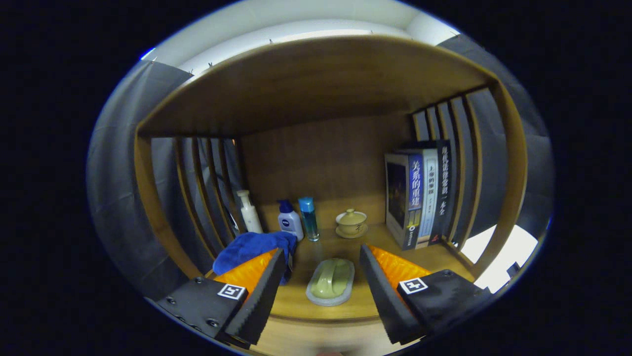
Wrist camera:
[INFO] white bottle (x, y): (290,219)
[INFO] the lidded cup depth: 38.7 centimetres.
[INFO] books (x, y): (419,198)
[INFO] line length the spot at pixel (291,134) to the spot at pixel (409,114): 35.5 centimetres.
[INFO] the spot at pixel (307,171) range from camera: 45.7 centimetres.
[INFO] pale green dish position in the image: (331,281)
